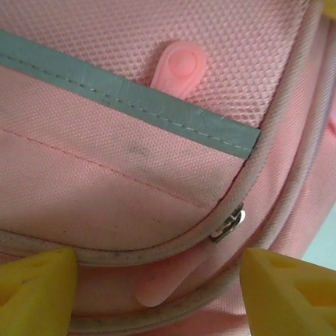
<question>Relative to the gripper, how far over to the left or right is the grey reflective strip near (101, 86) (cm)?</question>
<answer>1.7 centimetres to the left</answer>
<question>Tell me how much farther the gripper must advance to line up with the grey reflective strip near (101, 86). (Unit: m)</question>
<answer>0.023 metres</answer>
